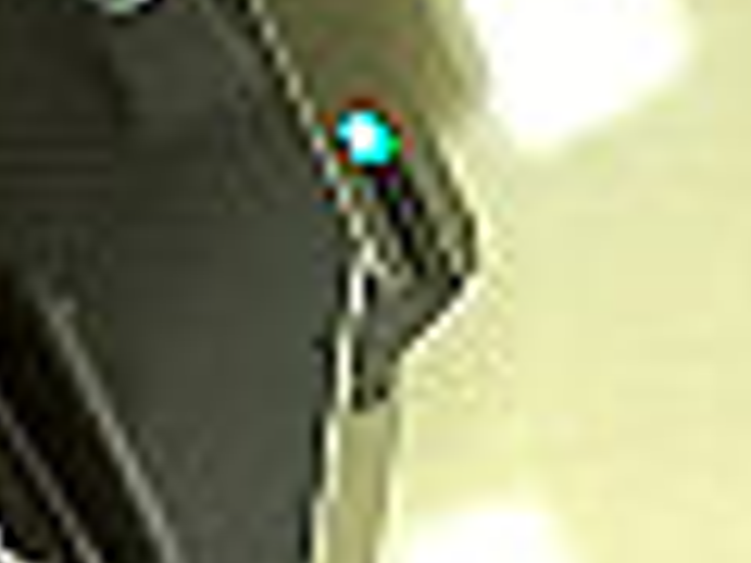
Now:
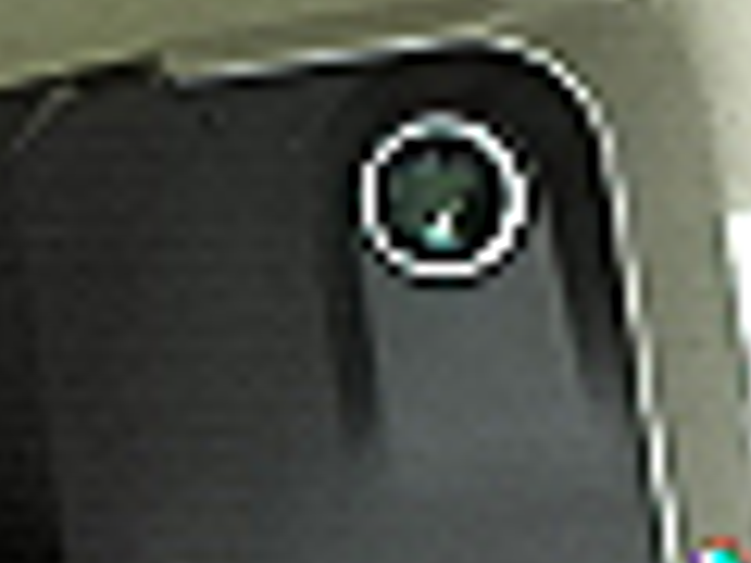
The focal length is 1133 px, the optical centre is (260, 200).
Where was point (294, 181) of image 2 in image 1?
out of view
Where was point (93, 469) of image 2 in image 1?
out of view
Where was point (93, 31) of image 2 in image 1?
out of view
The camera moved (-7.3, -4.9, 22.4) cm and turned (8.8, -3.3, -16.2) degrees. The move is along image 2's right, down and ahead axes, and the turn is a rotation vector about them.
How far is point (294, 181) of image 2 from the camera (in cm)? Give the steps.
Same point in image 1: out of view, so can't triangulate
Depth by eye ≈ 39.8 cm
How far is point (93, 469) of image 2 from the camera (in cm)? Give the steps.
Same point in image 1: out of view, so can't triangulate
Depth by eye ≈ 43.4 cm
